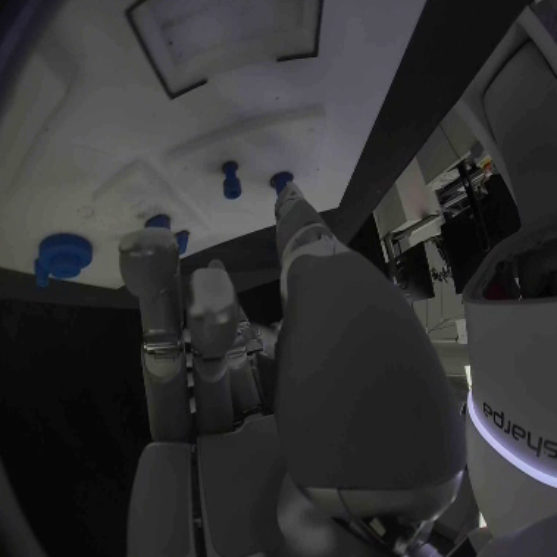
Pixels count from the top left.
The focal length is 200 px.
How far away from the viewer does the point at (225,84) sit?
It's 8.8 cm away.
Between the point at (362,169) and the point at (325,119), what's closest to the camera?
Pretty sure it's the point at (325,119).
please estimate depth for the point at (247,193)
The point at (247,193) sits about 18.2 cm away.
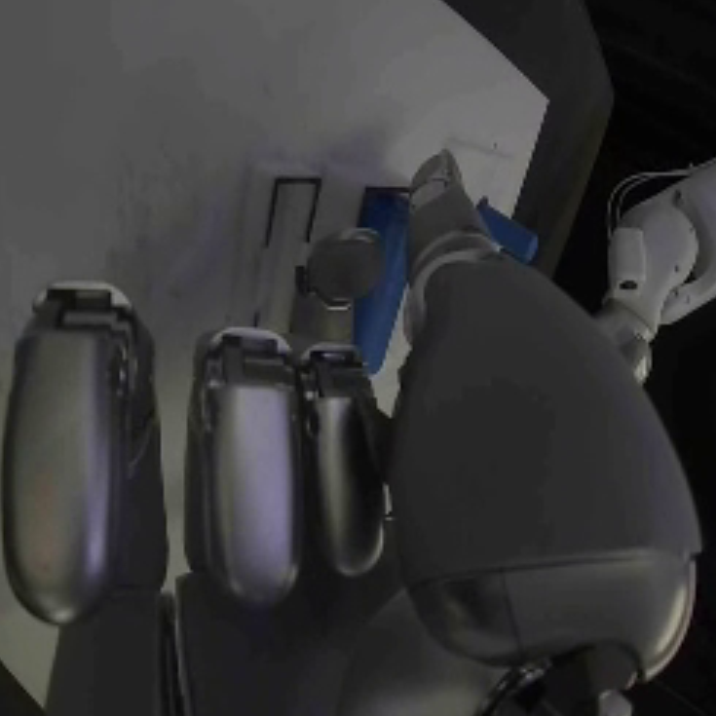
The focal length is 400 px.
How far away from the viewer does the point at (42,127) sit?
It's 6.7 cm away.
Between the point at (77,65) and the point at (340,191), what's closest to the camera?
Pretty sure it's the point at (77,65).
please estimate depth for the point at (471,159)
The point at (471,159) sits about 21.8 cm away.
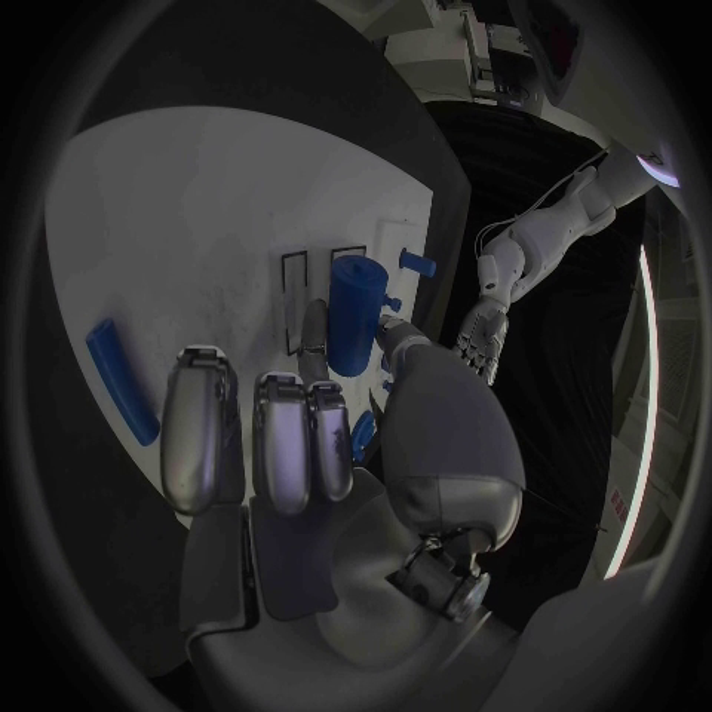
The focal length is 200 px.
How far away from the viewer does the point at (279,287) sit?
It's 12.5 cm away.
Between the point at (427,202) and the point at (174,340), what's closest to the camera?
Pretty sure it's the point at (174,340).
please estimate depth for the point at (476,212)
The point at (476,212) sits about 99.5 cm away.
